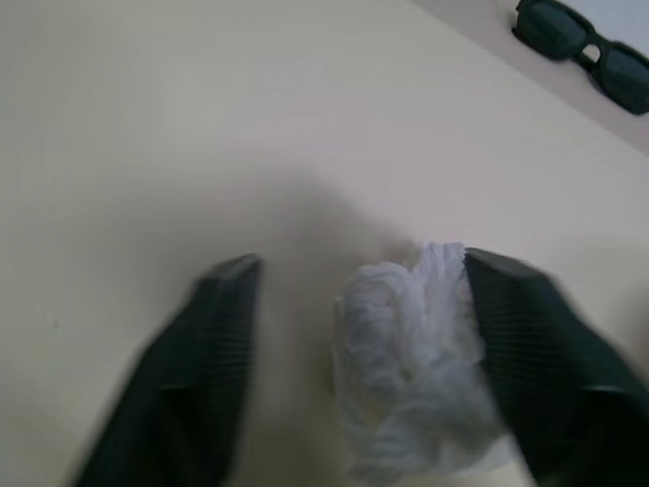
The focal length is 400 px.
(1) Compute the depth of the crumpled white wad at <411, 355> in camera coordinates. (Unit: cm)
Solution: approx. 7.9 centimeters
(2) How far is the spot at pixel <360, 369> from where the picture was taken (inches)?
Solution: approx. 3.1 inches
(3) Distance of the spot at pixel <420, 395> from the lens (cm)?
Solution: approx. 7.5 centimeters
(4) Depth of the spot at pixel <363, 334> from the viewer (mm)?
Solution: approx. 85 millimeters
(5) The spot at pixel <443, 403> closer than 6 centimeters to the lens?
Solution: no
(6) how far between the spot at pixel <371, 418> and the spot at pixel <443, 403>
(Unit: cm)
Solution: approx. 1.4 centimeters
